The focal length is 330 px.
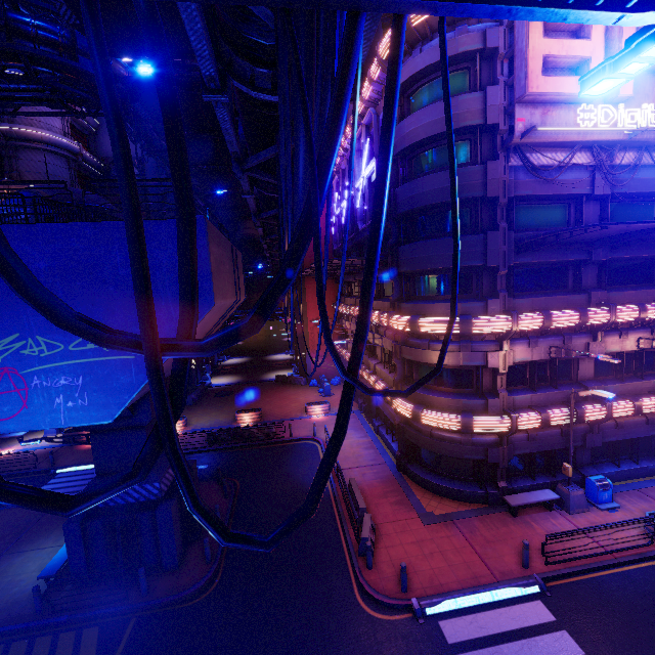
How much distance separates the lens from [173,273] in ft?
33.1

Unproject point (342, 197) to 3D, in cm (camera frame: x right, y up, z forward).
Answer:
(131, 1152, 2891)

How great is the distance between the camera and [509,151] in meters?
14.0

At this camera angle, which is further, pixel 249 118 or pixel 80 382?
pixel 80 382

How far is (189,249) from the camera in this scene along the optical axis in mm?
1718

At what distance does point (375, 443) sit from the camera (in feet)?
76.0

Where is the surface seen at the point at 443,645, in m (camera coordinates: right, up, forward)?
(3.64, -9.95, 10.26)

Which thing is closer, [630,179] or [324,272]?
[324,272]

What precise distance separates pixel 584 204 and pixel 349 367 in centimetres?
1964

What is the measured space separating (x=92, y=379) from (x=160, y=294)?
3336mm

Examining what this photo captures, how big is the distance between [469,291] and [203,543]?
55.9 feet

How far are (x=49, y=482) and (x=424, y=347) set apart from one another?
24959 mm

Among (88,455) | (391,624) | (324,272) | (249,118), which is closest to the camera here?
(324,272)

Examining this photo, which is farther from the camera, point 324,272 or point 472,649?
point 472,649

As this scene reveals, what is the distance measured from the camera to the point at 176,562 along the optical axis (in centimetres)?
1345

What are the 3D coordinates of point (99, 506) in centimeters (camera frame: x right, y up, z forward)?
(-931, -730, 1339)

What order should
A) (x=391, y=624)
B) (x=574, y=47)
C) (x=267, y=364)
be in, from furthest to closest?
(x=267, y=364) → (x=574, y=47) → (x=391, y=624)

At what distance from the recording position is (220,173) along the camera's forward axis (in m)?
21.1

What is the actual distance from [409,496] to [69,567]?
15.7 meters

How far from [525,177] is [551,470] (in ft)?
48.3

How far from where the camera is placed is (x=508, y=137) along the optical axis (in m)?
13.9

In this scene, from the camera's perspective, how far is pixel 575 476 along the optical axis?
667 inches

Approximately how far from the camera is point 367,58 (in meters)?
31.3
